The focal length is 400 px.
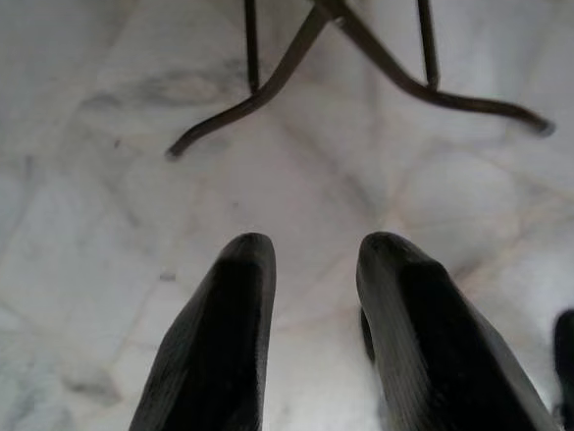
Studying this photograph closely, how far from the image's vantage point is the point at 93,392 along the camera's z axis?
742 millimetres

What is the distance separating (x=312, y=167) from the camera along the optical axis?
721 millimetres

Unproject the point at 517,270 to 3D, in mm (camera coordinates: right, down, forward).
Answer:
(369, 88, 634)

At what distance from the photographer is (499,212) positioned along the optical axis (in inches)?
25.62

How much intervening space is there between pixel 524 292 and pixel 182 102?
0.723 m

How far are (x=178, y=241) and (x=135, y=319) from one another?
166 mm

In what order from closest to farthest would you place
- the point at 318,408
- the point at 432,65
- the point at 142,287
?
the point at 432,65
the point at 318,408
the point at 142,287

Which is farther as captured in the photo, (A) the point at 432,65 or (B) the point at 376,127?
(B) the point at 376,127

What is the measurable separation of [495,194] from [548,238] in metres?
0.104

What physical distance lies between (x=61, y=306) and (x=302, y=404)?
1.705ft

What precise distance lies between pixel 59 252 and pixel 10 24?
533 millimetres

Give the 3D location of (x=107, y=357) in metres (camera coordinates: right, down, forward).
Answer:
(-0.339, 0.269, 0.750)

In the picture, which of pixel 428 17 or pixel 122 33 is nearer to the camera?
pixel 428 17

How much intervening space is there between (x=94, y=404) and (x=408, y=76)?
0.767m

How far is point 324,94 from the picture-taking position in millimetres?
748

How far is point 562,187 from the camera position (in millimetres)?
640

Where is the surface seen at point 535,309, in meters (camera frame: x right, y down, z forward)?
(0.390, 0.148, 0.622)

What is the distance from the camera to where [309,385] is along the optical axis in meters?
0.661

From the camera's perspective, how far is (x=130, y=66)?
0.857 m

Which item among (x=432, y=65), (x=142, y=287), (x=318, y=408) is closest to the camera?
(x=432, y=65)

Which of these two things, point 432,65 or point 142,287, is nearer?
point 432,65

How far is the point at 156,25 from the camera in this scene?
85.9cm

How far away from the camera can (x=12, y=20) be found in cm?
89.8
